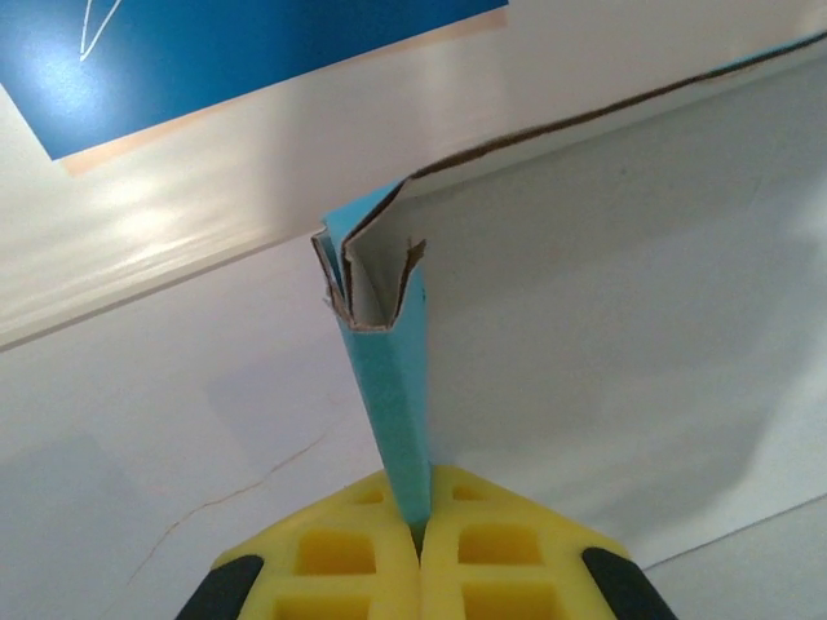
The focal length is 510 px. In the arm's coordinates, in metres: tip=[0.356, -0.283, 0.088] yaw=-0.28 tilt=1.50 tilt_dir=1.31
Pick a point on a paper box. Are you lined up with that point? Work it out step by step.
Paper box: at (610, 351)
Where the gripper would land if lowered vertically: (422, 498)
Offset right in the image ≈ 0.040 m
Offset up in the image ≈ 0.018 m
Image right, in the arm's axes = (cos(yaw), sin(yaw)) = (cos(-0.28), sin(-0.28)) = (0.961, -0.276)
Image up, in the arm's axes = (-sin(yaw), cos(yaw)) = (0.276, 0.961)
Move = offset right * image right + offset up * image up = 0.040 * (0.961, -0.276) + 0.018 * (0.276, 0.961) = (0.043, 0.006) m
Goal = tip + move = (0.356, -0.283) + (0.043, 0.006) = (0.399, -0.277) m
Distance to move = sqrt(0.043^2 + 0.006^2) = 0.043 m
Lined up (within 0.02 m)? 0.043 >= 0.02, so no
